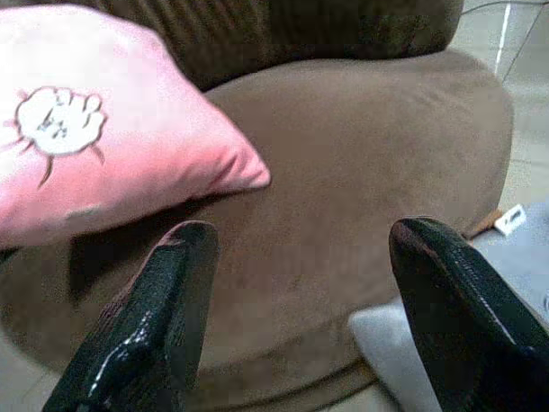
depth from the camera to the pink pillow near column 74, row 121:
33.0 cm.
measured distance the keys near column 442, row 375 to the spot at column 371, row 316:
Not found.
